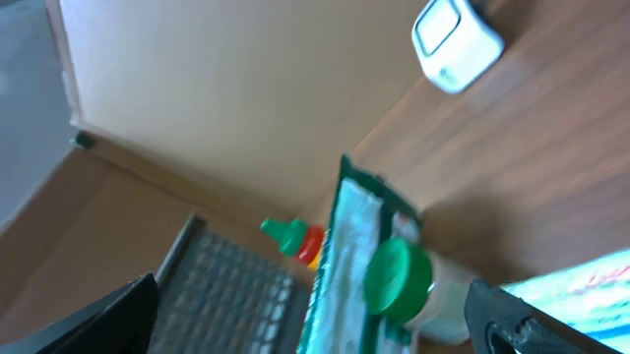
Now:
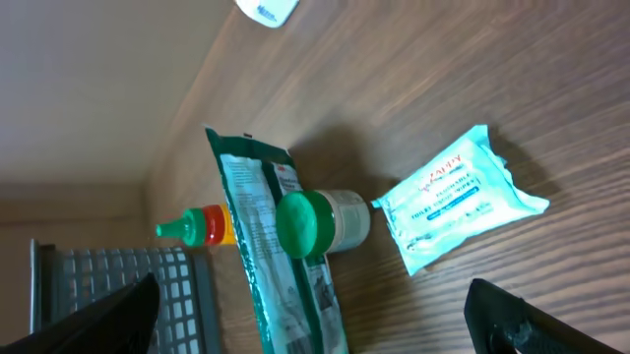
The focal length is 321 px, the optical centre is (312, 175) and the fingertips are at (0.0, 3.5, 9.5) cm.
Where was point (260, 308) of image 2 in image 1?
[307, 338]
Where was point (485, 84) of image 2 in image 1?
out of view
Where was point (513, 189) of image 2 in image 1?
out of view
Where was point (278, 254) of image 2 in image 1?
[356, 298]
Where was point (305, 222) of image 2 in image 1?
[395, 274]
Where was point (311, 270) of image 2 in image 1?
[386, 343]
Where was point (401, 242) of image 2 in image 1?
out of view
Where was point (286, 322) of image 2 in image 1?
out of view
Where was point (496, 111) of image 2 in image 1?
out of view
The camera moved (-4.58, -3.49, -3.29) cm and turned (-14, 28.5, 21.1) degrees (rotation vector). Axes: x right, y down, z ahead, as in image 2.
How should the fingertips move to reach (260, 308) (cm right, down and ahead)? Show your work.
Match in image 1: (307, 338)
Lens distortion: small
Corrected for the turn = (307, 338) rotated by (14, -28.5, -21.1) degrees = (193, 280)
Shift in x = 193 − 260 = -67 px
Pixels from centre = 193 − 312 = -119 px
Depth = (focal length × move right − pixels from centre × move ahead) / shift = (321 × (-4.58) − (-119) × (-3.29)) / (-67) = (-1470.18 − 391.51) / (-67) = -1861.69 / (-67) = 27.8 cm
Right of the camera = (x − centre x) × depth / focal length = (260 − 312) × 27.8 / 321 = -4.5 cm
Down from the camera = (y − centre y) × depth / focal length = (308 − 175) × 27.8 / 321 = 11.5 cm
From the fingertips = (right, down, depth) − fingertips = (-4.5, 11.5, 27.8) − (0.0, 3.5, 9.5) = (-4.5, 8.0, 18.3) cm
Between the fingers? no
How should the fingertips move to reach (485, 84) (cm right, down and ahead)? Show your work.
Match in image 1: out of view, so can't triangulate
Depth by eye ≈ 26.4 cm
Right of the camera ≈ 14.5 cm
Down from the camera ≈ -7.7 cm
From the fingertips = (right, down, depth) − fingertips = (14.5, -7.7, 26.4) − (0.0, 3.5, 9.5) = (14.5, -11.2, 16.9) cm
Between the fingers? no
